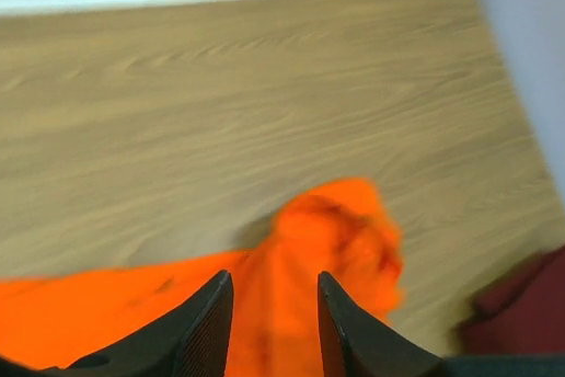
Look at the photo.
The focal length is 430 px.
Q: Gripper needs to go left or right to reach the orange cloth seen at (45, 322)?
A: left
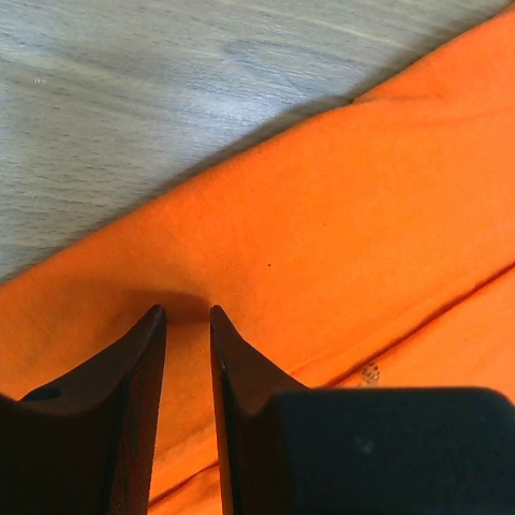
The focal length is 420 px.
Q: Gripper needs to go left or right to reach the orange cloth seen at (372, 235)?
A: right
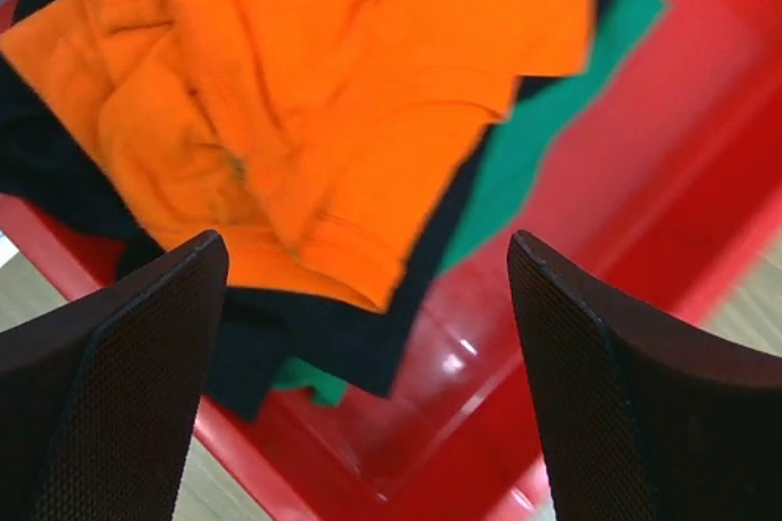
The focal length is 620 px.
Q: Gripper needs to go left or right to reach the red tray seen at (760, 74)?
A: right
